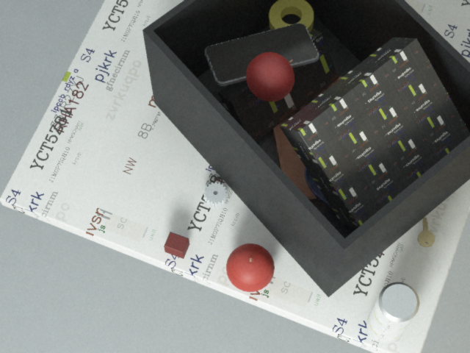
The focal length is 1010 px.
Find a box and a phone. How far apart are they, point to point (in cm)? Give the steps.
Box: at (376, 130), depth ≈ 132.2 cm
Phone: at (246, 49), depth ≈ 145.3 cm
Offset in the image plane ≈ 20.8 cm
Depth offset = 145.3 - 132.2 = 13.1 cm
Total distance = √(offset in the image plane² + depth offset²) = √(20.8² + 13.1²) = 24.6 cm
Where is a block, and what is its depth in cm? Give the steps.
Location: (176, 245)
Edges: (166, 241), (187, 249)
Apparent span = √((187 - 166)² + (249 - 241)²) = 22 px
Physical span ≈ 3.1 cm
Distance from the camera = focal length · physical span / apparent span = 1010 · 3.1 / 22 = 142.3 cm
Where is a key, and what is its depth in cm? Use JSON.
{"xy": [426, 235], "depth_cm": 147.0}
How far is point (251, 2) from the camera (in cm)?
149.4
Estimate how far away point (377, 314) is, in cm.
132.6
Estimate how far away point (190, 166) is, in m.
1.514
